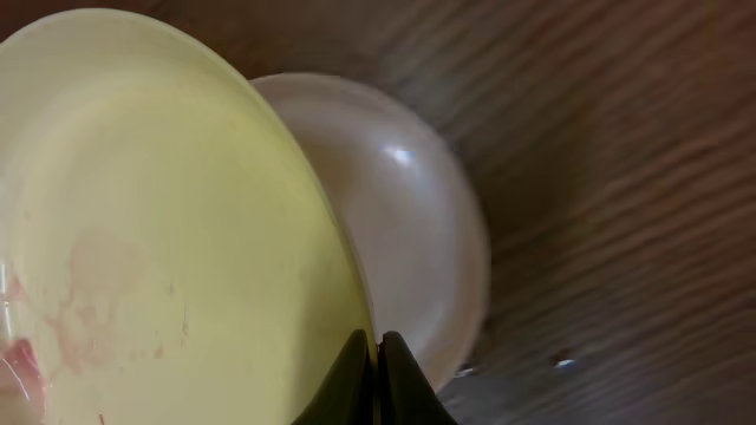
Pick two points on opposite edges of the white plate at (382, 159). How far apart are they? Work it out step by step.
Actual size ≈ 15.8 cm
Edge pixels: (332, 77), (468, 352)
Size in the image = sqrt((468 - 332)^2 + (352 - 77)^2) = 307 px
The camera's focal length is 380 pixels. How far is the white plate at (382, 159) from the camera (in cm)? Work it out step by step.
Depth = focal length * actual size / size in the image = 380 * 15.8 / 307 = 19.6 cm
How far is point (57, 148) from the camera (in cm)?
12.8
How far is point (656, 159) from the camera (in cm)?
17.5
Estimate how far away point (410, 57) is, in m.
0.19
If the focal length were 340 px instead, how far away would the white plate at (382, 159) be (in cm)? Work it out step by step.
Depth = focal length * actual size / size in the image = 340 * 15.8 / 307 = 17.5 cm
